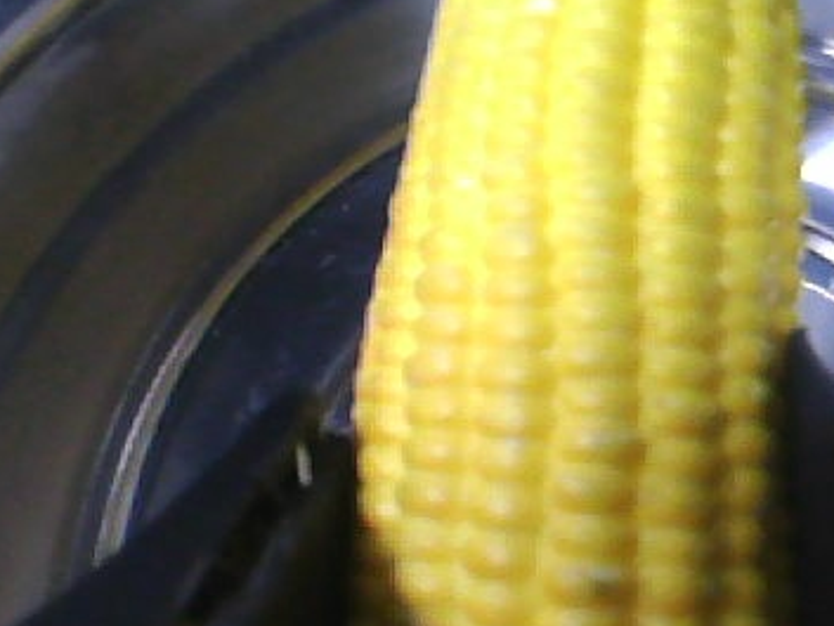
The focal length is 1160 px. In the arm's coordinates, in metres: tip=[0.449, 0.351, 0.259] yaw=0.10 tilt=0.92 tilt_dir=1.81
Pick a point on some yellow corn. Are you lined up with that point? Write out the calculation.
Yellow corn: pixel (591, 253)
Going straight down, the gripper lands at: (566, 471)
Offset right in the image ≈ 0.007 m
Offset up in the image ≈ 0.011 m
Image right, in the arm's axes = (cos(yaw), sin(yaw)) = (cos(0.10), sin(0.10)) = (0.995, 0.100)
Image up, in the arm's axes = (-sin(yaw), cos(yaw)) = (-0.100, 0.995)
Move = offset right × image right + offset up × image up = 0.007 × (0.995, 0.100) + 0.011 × (-0.100, 0.995) = (0.006, 0.012) m
Goal = tip + move = (0.449, 0.351) + (0.006, 0.012) = (0.455, 0.363) m
Length of the move = √(0.006² + 0.012²) = 0.013 m
Lined up (within 0.02 m)? 0.013 < 0.02, so yes
